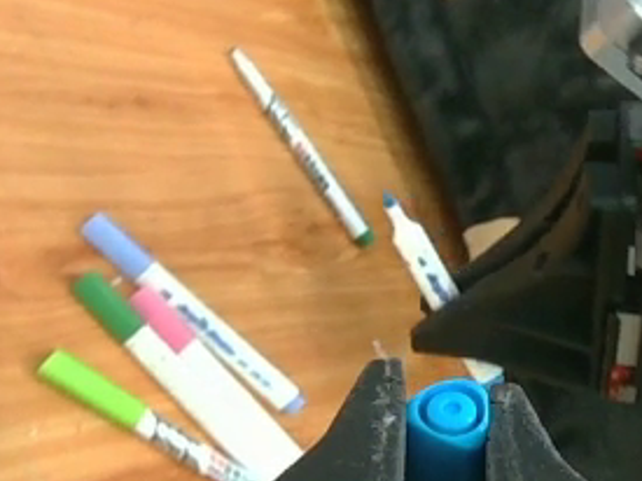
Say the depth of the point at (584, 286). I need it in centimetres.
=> 32.9
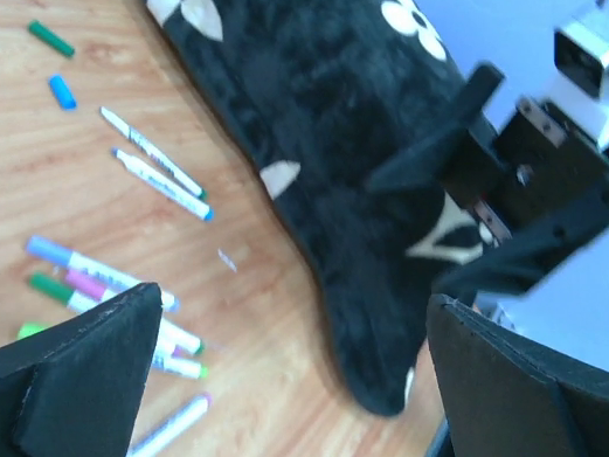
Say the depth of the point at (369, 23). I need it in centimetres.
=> 47.4
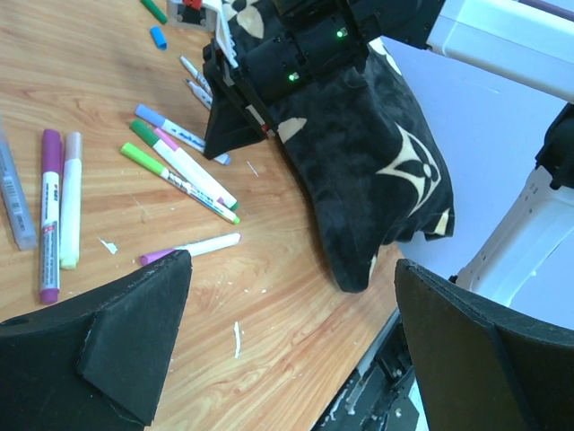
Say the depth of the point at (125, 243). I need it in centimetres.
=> 28.8
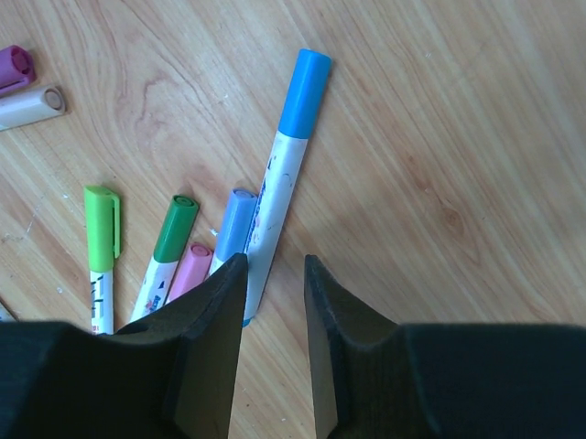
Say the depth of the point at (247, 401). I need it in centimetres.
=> 19.2
